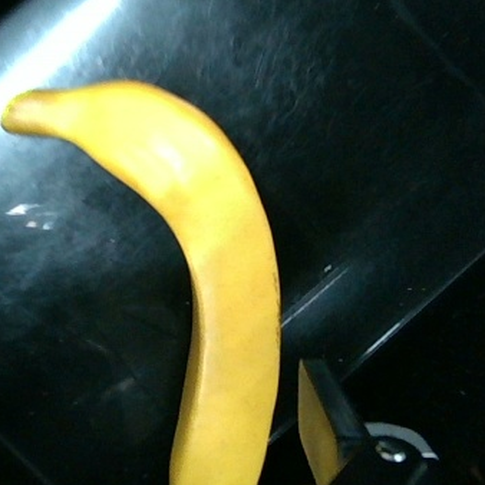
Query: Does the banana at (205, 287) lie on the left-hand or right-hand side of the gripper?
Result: right
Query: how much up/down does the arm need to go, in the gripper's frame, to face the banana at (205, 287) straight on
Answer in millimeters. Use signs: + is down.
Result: -16
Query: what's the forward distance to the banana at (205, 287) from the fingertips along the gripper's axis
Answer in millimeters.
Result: 34
